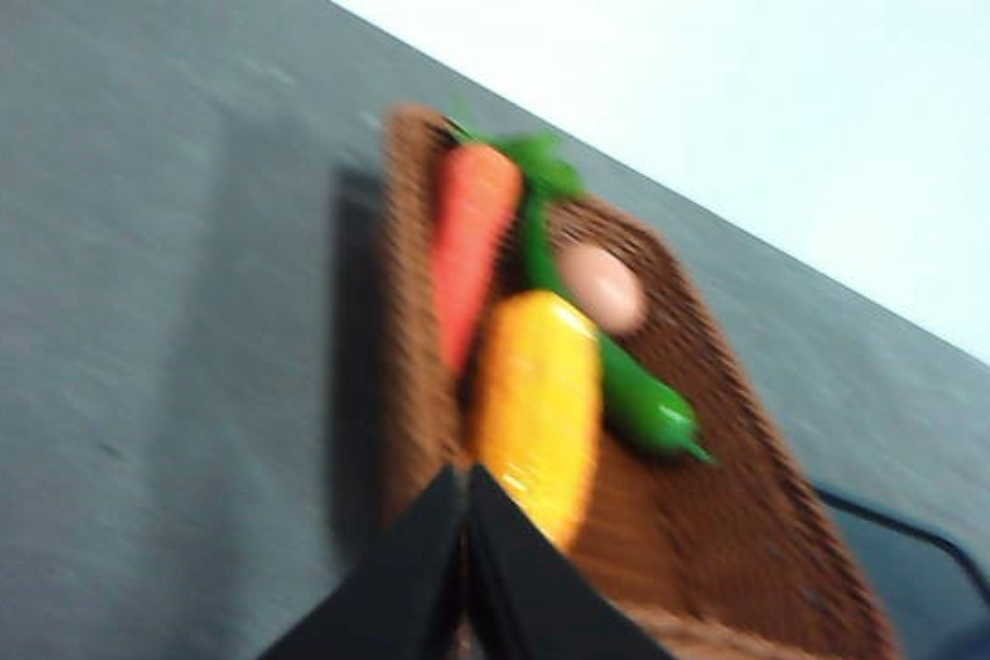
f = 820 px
After a quarter turn to the left, which edge would the brown wicker basket located at (726, 559) be closer to, the bottom or top? top
If the true camera distance of the corn were mistakenly recorded as the distance of the small tan egg located at (601, 284), would the recorded value for the small tan egg located at (601, 284) be too low or too high? too low
Of the statements the small tan egg located at (601, 284) is nearer or the corn is nearer, regarding closeness to the lens, which one holds? the corn is nearer
